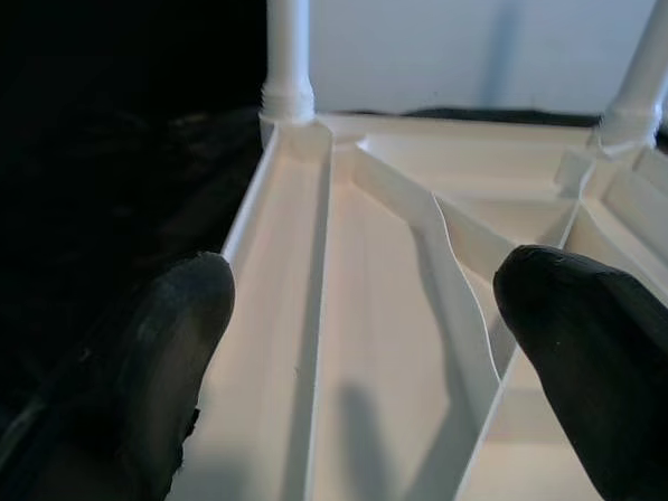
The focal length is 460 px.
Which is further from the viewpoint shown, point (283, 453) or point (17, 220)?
point (17, 220)

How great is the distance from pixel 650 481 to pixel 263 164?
0.322 m

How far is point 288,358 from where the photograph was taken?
0.674 ft

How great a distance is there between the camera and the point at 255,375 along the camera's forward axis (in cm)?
19.1

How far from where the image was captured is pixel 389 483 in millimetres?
156

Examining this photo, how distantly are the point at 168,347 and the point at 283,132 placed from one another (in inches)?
15.01

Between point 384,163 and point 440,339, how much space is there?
0.166 metres

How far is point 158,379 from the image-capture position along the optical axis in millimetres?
66

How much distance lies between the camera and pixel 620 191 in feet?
1.254

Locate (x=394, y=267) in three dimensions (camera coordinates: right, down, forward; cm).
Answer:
(3.8, 1.1, 28.0)

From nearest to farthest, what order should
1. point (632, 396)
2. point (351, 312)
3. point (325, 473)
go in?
point (632, 396), point (325, 473), point (351, 312)

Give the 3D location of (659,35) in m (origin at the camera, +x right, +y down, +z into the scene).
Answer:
(0.261, -0.173, 0.359)

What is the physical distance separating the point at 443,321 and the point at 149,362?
7.62 inches

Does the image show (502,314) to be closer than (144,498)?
No

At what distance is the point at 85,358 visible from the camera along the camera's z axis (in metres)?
0.061

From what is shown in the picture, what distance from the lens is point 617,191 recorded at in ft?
1.261

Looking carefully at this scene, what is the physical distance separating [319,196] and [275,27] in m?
0.179

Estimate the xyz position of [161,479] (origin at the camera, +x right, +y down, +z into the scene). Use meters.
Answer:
(-0.027, 0.036, 0.069)

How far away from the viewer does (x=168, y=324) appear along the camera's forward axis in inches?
2.75

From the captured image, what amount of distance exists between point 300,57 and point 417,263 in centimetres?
24.5

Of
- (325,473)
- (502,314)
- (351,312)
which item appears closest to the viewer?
(502,314)

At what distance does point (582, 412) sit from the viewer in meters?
0.074

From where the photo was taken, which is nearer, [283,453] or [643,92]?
[283,453]
